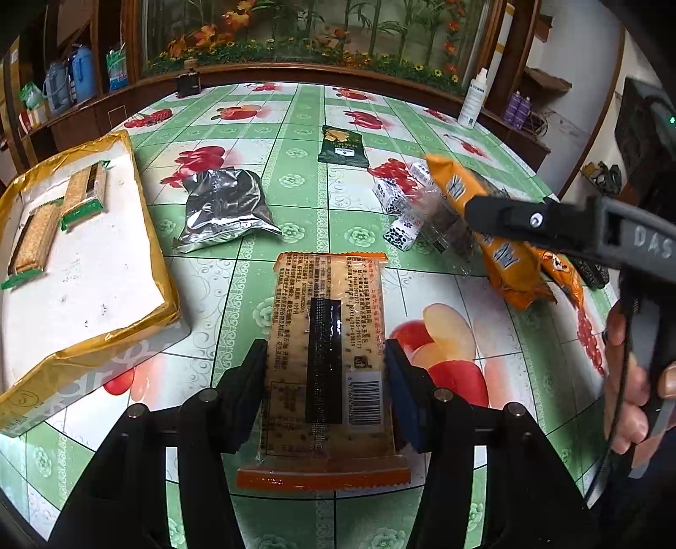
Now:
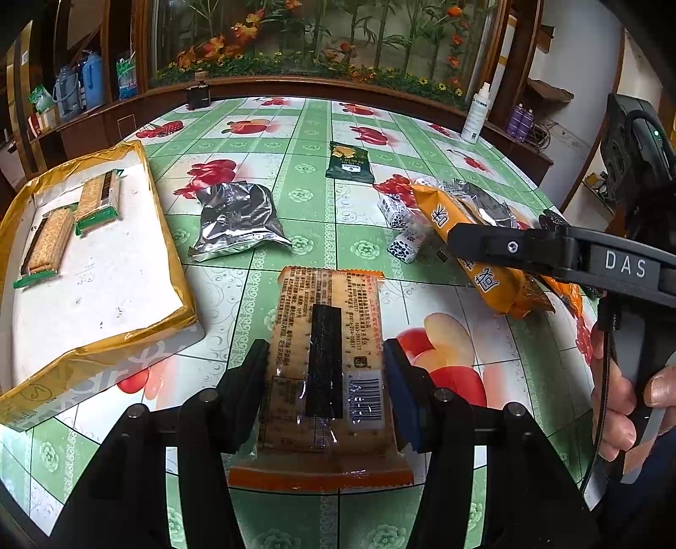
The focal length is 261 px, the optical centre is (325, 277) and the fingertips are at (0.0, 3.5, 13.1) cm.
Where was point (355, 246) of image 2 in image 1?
[350, 233]
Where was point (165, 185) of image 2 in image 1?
[152, 175]
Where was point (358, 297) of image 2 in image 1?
[358, 287]
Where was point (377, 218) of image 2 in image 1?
[372, 204]
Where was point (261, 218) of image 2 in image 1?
[249, 205]
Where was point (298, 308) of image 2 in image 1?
[296, 303]
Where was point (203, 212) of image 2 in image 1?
[188, 200]
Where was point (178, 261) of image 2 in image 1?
[160, 253]
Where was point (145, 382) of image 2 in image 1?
[131, 383]
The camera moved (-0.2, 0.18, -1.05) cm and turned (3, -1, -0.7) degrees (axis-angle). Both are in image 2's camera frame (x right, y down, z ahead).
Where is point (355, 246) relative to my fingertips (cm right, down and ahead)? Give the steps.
Same point in image 1: (350, 233)
Lens distortion: small
Without the rotation = (350, 233) rotated by (-3, 1, 0.7) degrees = (355, 247)
Shift in y = 247 - 246 = 1 px, too small to triangulate
Depth: about 20.1 cm
Right of the camera = (x - centre x) * depth / focal length = (355 - 325) * 20.1 / 261 = 2.3 cm
Down from the camera = (y - centre y) * depth / focal length = (246 - 277) * 20.1 / 261 = -2.4 cm
From the fingertips = (right, down, depth) - fingertips = (2.3, -2.4, 20.1) - (0.0, 3.5, 13.1) = (2.3, -5.9, 7.0) cm
Between the fingers? no
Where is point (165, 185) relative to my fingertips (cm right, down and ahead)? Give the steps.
Same point in image 1: (152, 175)
Lens distortion: too large to triangulate
Depth: about 23.4 cm
Right of the camera: about -17.5 cm
Down from the camera: about -10.0 cm
From the fingertips = (right, down, depth) - fingertips = (-17.5, -10.0, 23.4) - (0.0, 3.5, 13.1) = (-17.5, -13.5, 10.3) cm
Between the fingers? no
